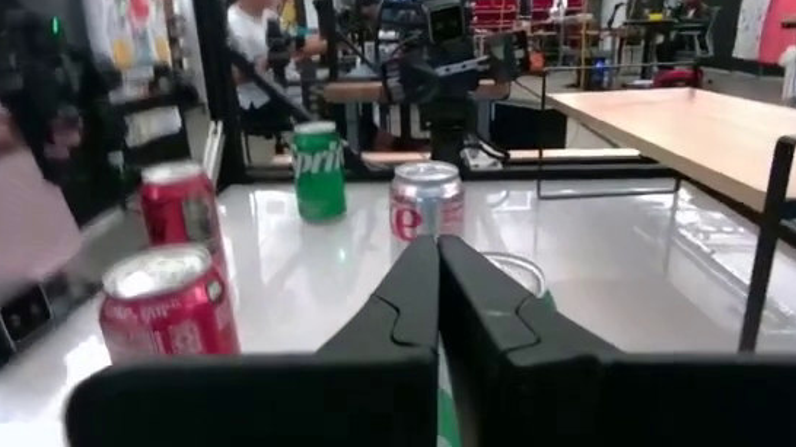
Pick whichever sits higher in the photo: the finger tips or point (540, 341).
The finger tips
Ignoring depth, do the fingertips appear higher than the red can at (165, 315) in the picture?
Yes
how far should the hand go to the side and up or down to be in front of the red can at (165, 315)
124 millimeters to the left; 89 millimeters down
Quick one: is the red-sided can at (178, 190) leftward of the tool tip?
Yes
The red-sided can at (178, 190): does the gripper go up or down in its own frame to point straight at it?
Down
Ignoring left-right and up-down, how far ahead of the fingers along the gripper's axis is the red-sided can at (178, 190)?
300 millimeters
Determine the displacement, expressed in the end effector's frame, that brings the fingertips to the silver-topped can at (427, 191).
19 millimeters to the right; 85 millimeters down; 265 millimeters forward
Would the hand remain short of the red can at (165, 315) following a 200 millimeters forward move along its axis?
No
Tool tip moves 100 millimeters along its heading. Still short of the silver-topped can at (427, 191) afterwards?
Yes
